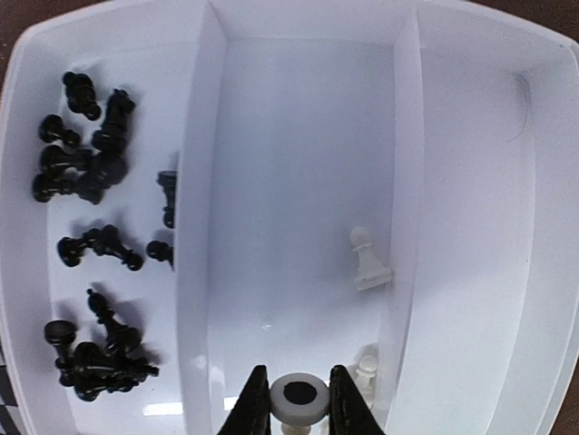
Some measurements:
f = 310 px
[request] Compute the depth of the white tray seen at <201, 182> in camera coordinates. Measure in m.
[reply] around 0.119 m
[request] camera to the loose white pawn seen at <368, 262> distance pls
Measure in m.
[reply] around 0.119 m
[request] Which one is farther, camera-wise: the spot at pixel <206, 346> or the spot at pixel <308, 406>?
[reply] the spot at pixel <206, 346>
